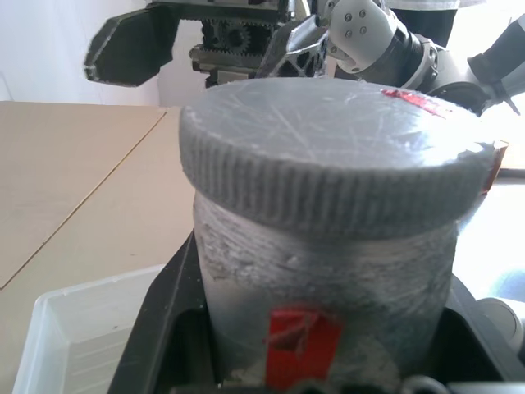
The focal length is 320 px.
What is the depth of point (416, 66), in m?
0.273
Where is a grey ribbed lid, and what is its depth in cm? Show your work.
Pixel: (321, 155)
Opposite edges: (180, 141), (487, 171)
Size in the image = sqrt((487 - 180)^2 + (171 - 141)^2) = 308 px
Real size: about 5.5 cm
Distance from the camera = focal length * real size / size in the image = 320 * 5.5 / 308 = 5.7 cm
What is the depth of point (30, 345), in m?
0.184
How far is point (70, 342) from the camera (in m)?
0.226
